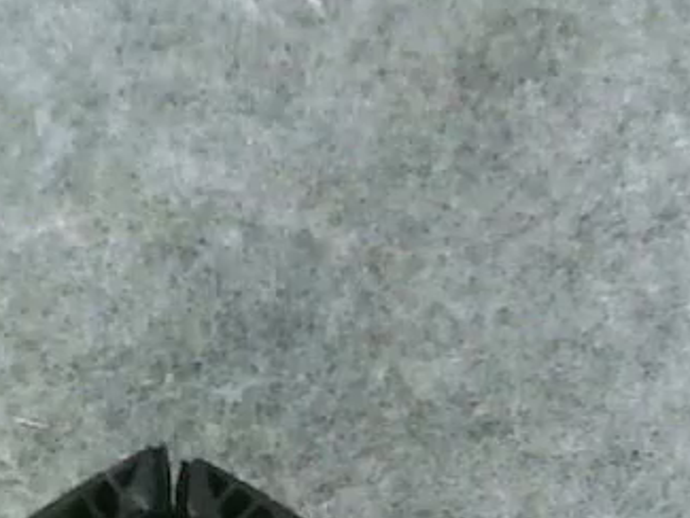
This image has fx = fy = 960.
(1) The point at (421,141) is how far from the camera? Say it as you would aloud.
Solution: fifteen centimetres
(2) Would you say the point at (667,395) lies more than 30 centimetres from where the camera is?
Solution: nope
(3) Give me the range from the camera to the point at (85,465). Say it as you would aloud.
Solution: fourteen centimetres
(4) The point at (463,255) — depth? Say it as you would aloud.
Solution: fifteen centimetres
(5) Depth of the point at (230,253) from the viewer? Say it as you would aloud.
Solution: fourteen centimetres
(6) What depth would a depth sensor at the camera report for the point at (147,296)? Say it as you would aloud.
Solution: fourteen centimetres
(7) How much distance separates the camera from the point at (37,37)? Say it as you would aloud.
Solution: fourteen centimetres
